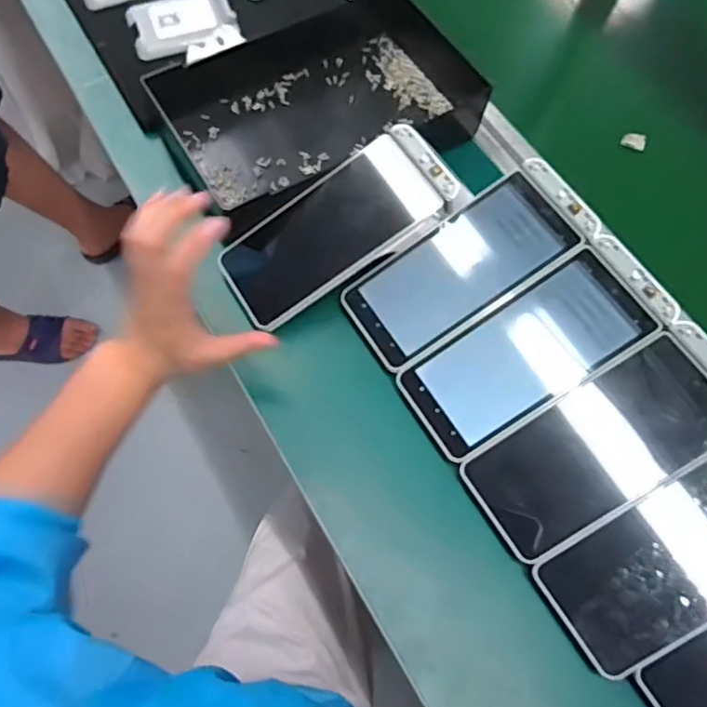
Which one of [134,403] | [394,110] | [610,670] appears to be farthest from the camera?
[394,110]

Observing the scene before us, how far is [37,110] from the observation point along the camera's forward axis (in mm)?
1322

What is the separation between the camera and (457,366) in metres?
0.43

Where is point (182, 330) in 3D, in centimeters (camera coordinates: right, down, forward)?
(-11.6, -1.5, 38.0)

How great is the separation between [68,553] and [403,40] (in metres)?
0.54

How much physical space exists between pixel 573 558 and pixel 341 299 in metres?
0.25

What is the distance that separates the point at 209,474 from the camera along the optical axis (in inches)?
45.54

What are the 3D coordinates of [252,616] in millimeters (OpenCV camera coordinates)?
(-104, 270, 565)

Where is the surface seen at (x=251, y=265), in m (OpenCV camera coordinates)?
(-0.087, -0.073, 0.481)

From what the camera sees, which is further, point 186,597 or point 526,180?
point 186,597

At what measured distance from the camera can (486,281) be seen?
446 mm

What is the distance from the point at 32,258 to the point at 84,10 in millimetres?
880

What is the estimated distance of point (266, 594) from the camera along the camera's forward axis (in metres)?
0.57

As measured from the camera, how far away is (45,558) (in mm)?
361

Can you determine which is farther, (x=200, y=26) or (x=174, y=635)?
(x=174, y=635)

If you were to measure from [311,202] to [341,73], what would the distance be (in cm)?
17.3

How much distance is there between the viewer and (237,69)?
0.55 meters

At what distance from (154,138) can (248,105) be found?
0.09 m

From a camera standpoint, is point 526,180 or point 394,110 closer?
point 526,180

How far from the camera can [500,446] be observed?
15.96 inches

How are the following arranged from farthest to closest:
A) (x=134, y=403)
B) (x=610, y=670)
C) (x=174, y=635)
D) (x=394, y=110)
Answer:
1. (x=174, y=635)
2. (x=394, y=110)
3. (x=134, y=403)
4. (x=610, y=670)

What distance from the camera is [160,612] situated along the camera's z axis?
1107 millimetres

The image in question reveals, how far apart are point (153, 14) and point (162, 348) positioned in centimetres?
39.8
